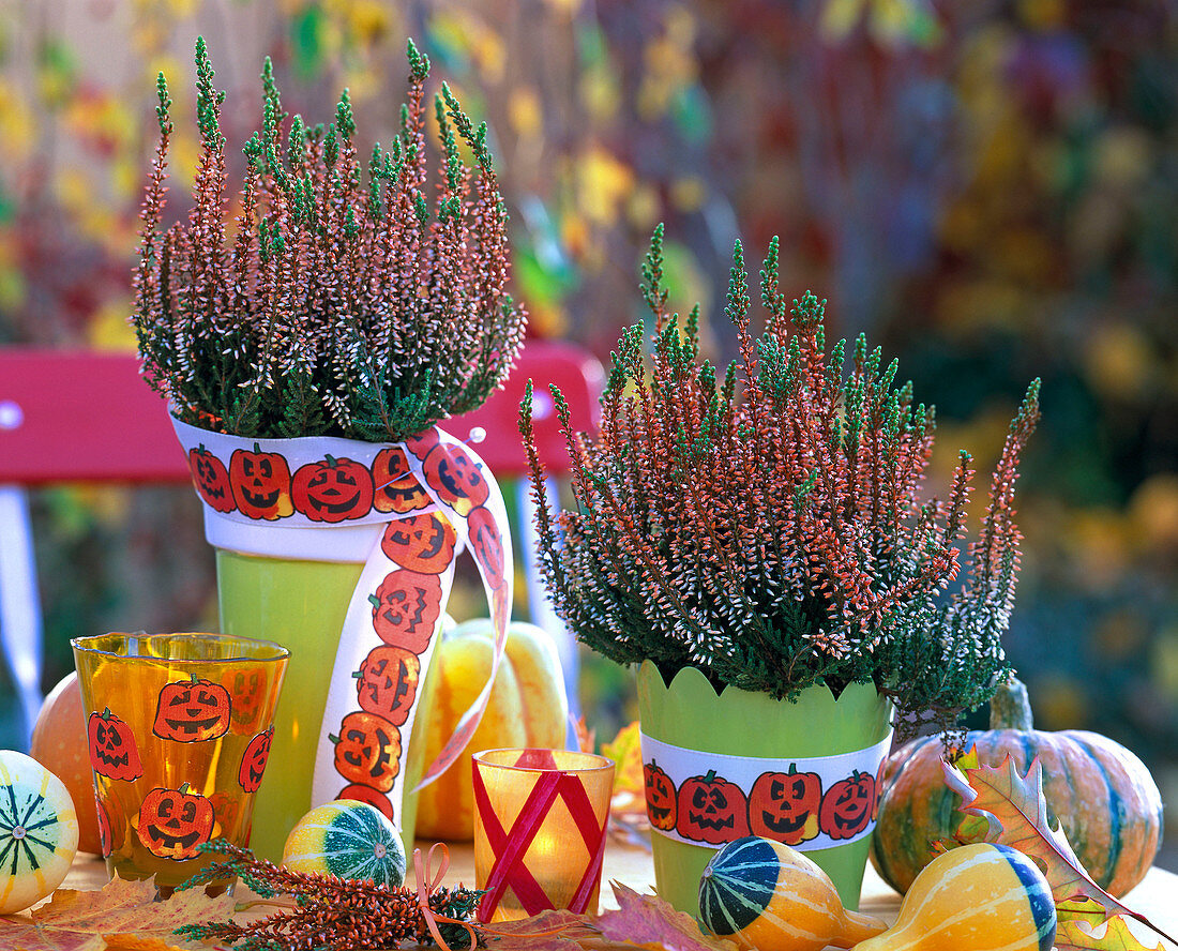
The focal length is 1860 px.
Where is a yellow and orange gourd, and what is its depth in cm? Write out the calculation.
Location: (502, 720)
Edge pixels: (428, 838), (528, 623)
Apparent span = √((528 - 428)² + (838 - 623)²) = 237 px
Physical span ≈ 13.8 cm
Depth = focal length · physical span / apparent span = 1860 · 13.8 / 237 = 108.3 cm
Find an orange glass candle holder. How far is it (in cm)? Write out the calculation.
Location: (175, 742)
Edge pixels: (155, 884), (191, 634)
Apparent span = √((191 - 155)² + (884 - 634)²) = 253 px
Physical span ≈ 11.8 cm
Depth = focal length · physical span / apparent span = 1860 · 11.8 / 253 = 86.8 cm
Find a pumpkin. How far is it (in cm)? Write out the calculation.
Location: (1069, 785)
Edge pixels: (882, 795), (1161, 799)
Apparent span = √((1161 - 882)² + (799 - 795)²) = 279 px
Physical span ≈ 14.4 cm
Depth = focal length · physical span / apparent span = 1860 · 14.4 / 279 = 96.0 cm
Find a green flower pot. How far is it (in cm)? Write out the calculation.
Location: (750, 743)
Edge pixels: (644, 755), (876, 763)
Apparent span = √((876 - 644)² + (763 - 755)²) = 232 px
Physical span ≈ 11.4 cm
Depth = focal length · physical span / apparent span = 1860 · 11.4 / 232 = 91.4 cm
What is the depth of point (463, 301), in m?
0.96
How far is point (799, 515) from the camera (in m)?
0.87
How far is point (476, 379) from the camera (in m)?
1.00
